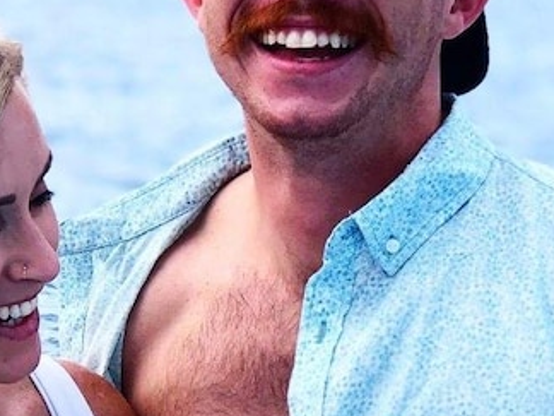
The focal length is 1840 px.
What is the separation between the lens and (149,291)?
3198 mm

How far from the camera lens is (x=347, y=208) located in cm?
287

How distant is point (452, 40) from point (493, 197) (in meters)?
0.38

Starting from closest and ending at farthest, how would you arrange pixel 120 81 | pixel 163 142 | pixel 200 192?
pixel 200 192 < pixel 163 142 < pixel 120 81

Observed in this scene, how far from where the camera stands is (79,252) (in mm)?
3317

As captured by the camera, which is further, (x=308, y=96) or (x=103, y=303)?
(x=103, y=303)

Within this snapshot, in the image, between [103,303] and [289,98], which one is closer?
[289,98]

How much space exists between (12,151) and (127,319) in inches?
29.2

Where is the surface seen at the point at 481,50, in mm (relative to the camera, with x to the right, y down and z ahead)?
(344, -265, 3090)

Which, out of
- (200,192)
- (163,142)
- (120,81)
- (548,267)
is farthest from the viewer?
(120,81)

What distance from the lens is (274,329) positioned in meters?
2.96

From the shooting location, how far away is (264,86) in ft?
8.98

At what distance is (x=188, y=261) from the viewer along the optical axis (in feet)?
10.4

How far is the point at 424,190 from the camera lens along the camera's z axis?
2767mm

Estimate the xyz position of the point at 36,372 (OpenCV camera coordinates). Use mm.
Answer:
(-375, 257, 2895)

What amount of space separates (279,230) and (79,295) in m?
0.53

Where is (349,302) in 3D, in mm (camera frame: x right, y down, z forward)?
(110, 142, 2776)

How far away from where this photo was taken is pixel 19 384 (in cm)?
288

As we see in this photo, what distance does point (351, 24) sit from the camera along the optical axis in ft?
8.88

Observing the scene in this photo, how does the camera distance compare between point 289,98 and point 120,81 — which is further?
point 120,81

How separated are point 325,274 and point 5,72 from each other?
23.2 inches

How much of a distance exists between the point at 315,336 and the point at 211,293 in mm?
340

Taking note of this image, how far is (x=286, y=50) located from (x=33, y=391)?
669 millimetres
